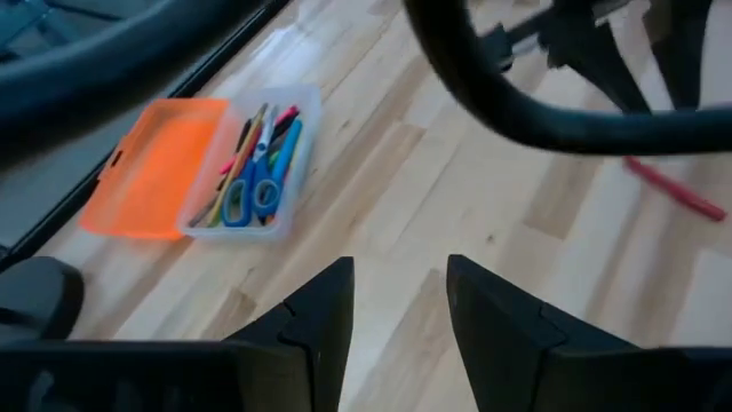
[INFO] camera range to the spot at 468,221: 35.3 cm.
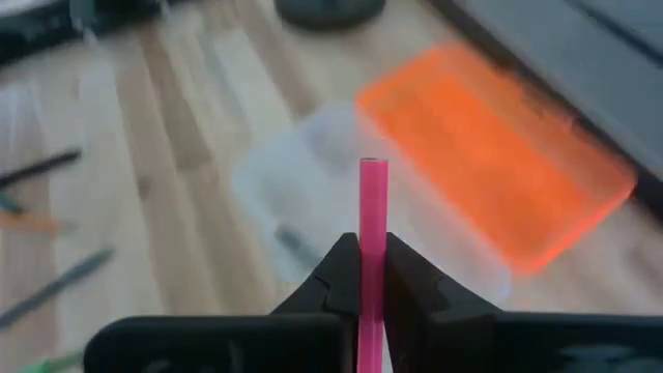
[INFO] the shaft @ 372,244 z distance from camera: 9.0 cm.
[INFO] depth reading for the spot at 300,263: 28.7 cm.
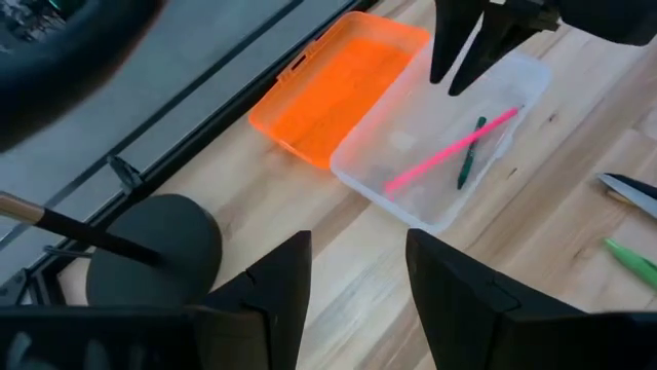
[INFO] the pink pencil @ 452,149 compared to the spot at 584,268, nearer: The spot at 584,268.
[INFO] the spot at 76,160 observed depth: 187.4 cm.
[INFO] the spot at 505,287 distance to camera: 6.6 cm.
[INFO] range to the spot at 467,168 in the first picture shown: 38.5 cm.
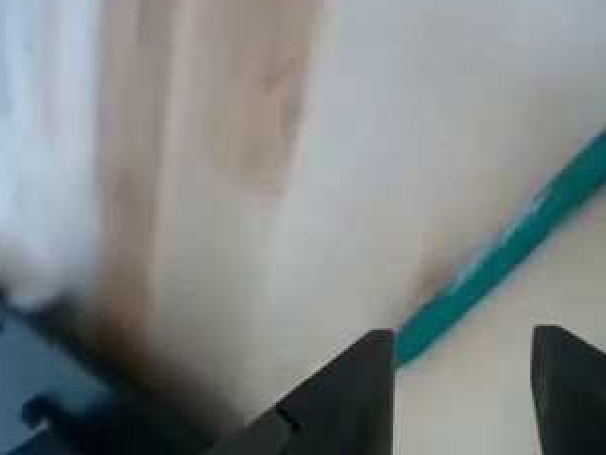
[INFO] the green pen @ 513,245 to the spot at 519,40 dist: 4.2 cm.
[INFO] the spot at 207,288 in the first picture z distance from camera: 39.4 cm.
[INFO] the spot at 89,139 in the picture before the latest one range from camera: 193.4 cm.
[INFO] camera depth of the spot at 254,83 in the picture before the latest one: 45.8 cm.
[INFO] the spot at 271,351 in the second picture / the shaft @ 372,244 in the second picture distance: 5.6 cm.
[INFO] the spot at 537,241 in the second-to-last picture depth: 29.1 cm.
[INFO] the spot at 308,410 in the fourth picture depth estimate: 7.4 cm.
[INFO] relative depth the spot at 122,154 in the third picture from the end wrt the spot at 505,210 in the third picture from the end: 7.1 cm.
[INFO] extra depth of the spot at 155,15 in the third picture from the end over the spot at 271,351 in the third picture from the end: 43.3 cm.
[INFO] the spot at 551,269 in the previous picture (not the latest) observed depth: 27.8 cm.
